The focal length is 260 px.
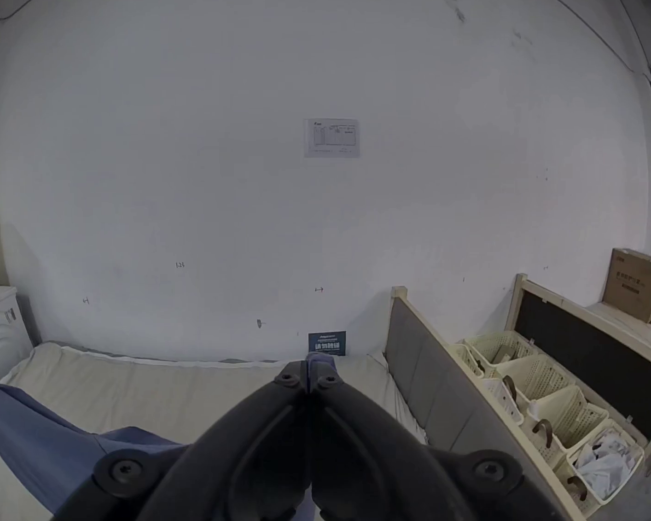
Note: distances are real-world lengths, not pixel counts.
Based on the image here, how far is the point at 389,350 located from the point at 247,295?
66.3cm

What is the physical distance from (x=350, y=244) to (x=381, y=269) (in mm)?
184

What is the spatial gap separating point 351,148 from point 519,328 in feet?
4.721

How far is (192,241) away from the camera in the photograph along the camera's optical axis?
1003 mm

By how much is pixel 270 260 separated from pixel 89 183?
96.7 cm

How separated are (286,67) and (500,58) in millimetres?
1184

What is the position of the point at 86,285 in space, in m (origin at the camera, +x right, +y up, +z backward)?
(-1.224, -0.144, -0.969)

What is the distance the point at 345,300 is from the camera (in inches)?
45.91

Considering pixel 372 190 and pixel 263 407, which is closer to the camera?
pixel 263 407

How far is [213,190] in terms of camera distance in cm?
96.5

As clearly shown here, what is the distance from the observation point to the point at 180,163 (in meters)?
0.912

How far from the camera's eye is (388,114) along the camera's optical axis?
97.9 cm

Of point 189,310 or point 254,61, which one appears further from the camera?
point 189,310

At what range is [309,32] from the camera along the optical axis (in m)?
0.830

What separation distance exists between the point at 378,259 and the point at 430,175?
1.459ft

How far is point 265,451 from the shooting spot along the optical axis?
2.42 inches

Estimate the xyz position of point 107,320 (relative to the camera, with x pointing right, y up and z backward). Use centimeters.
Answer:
(-113.5, -32.7, -102.9)

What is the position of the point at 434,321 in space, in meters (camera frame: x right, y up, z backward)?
(0.569, -0.317, -1.274)

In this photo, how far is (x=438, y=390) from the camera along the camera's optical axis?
2.126 feet

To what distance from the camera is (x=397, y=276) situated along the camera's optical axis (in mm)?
1173
